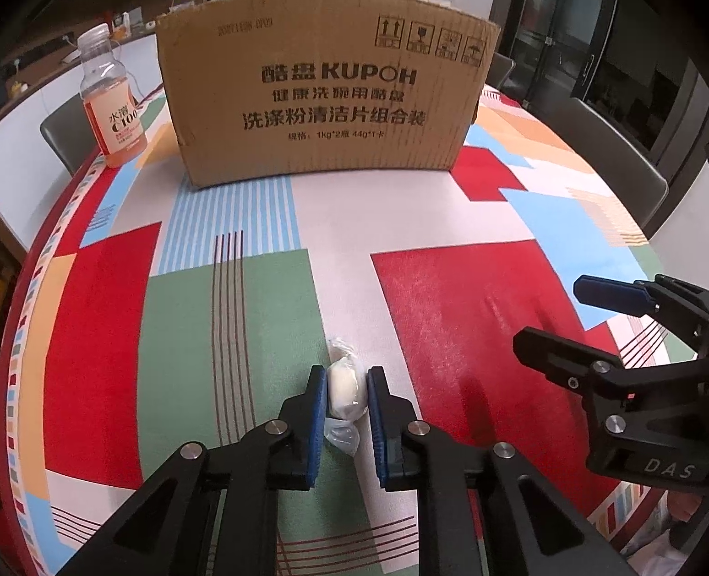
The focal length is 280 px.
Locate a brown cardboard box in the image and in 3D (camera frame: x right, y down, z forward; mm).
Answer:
[327, 91], at (-17, -133, 155)

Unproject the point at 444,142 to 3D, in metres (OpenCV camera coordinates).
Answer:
(0.076, -0.124, 0.209)

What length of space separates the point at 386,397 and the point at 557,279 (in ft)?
0.601

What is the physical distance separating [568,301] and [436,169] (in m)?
0.164

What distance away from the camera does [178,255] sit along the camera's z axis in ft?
0.534

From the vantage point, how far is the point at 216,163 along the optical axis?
18.2 centimetres

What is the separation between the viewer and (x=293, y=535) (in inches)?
3.41

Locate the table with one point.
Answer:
(442, 212)

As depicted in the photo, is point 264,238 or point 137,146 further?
point 137,146

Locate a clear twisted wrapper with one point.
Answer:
(346,389)

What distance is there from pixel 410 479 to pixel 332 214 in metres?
0.169

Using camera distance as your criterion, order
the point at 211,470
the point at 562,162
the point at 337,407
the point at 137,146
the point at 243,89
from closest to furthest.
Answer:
the point at 211,470 → the point at 337,407 → the point at 243,89 → the point at 137,146 → the point at 562,162

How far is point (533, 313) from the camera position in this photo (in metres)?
0.164

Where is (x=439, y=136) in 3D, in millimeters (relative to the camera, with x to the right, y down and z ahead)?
(71, -126, 202)

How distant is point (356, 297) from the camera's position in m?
0.157

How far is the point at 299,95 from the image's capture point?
0.503 ft

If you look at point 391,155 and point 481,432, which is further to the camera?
point 391,155

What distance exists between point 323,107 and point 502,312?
0.181m

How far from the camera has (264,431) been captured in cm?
7.2

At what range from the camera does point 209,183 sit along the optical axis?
19.5cm
